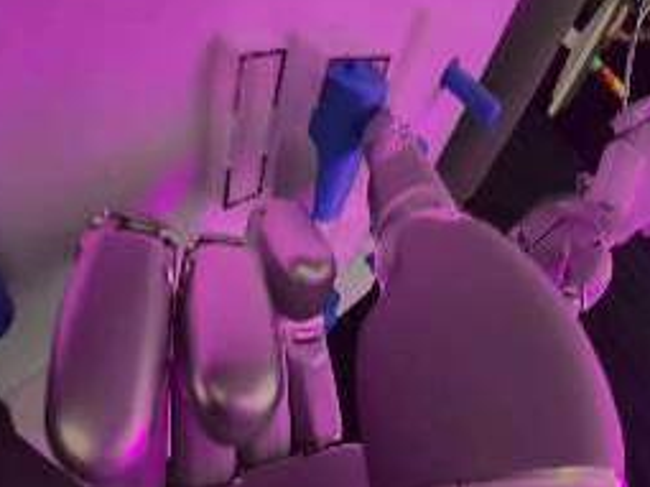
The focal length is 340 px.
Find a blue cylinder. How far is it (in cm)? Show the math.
Location: (483, 105)
Opposite edges: (446, 68), (496, 119)
Size in pixels = sqrt((496 - 446)**2 + (119 - 68)**2) = 71 px
True size ~ 4.3 cm
Distance from the camera = focal length * true size / size in pixels = 340 * 4.3 / 71 = 20.6 cm
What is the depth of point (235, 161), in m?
0.124
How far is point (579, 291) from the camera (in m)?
0.288
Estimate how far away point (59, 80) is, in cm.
6.8
